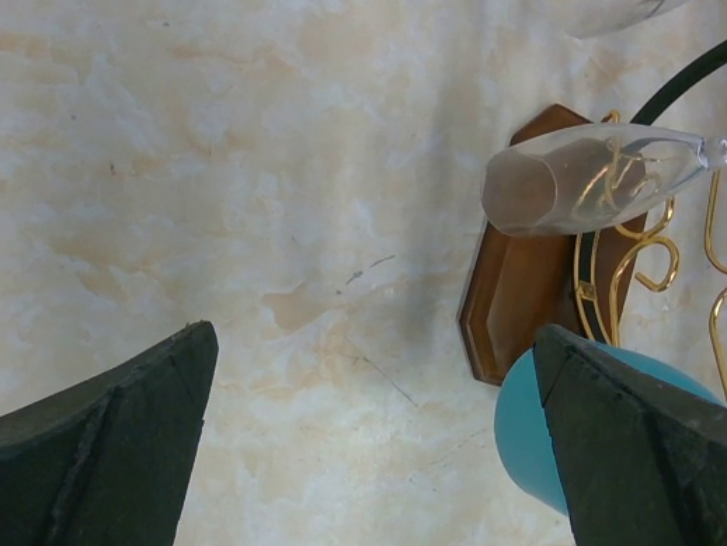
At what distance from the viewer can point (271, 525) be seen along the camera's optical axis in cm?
35.4

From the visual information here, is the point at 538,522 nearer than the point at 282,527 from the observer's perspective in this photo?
No

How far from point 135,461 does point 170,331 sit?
238mm

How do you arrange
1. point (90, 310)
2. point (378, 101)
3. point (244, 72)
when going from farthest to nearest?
point (378, 101)
point (244, 72)
point (90, 310)

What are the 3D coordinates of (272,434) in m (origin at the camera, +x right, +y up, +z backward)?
(-0.058, -0.103, -0.352)

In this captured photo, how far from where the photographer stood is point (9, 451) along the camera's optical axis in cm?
7.0

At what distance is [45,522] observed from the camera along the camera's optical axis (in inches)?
2.97

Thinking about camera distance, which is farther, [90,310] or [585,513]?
[90,310]

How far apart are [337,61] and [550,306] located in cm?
23.1

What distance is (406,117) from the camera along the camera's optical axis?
0.376 metres

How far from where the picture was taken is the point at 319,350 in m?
0.361

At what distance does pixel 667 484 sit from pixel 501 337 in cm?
31.7

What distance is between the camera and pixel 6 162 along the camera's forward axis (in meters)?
0.297

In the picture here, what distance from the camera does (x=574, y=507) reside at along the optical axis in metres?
0.119

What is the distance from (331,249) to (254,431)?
0.126 meters

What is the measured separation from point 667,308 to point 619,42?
22.6cm

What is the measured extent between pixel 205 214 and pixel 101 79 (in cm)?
9.4

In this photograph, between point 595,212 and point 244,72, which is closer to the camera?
point 595,212

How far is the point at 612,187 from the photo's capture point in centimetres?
24.6

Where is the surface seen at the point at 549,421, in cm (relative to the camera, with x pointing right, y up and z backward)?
(4.6, -3.7, -13.6)

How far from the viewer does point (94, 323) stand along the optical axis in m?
0.315

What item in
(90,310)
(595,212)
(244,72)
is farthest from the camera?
(244,72)

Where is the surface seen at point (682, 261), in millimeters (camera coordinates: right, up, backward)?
(279, 10, -471)
